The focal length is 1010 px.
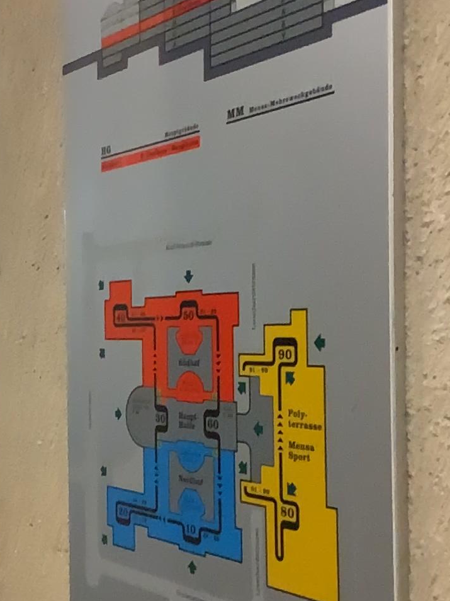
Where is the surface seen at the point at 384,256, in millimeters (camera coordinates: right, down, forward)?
(105, -29, 678)

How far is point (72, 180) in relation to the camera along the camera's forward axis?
3.21 ft

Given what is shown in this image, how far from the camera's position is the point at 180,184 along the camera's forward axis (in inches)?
33.3

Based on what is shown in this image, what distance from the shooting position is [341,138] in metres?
0.70

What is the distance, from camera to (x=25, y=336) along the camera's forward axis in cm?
108

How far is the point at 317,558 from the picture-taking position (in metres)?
0.72

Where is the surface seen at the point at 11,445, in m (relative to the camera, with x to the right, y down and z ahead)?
(-0.24, 0.16, 1.10)

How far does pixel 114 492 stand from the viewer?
3.02ft

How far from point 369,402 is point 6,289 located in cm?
56

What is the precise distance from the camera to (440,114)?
2.14ft

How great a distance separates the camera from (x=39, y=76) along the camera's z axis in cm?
106

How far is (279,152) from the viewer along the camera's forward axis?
29.6 inches

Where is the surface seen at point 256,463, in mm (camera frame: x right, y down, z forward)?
(24, 125, 769)
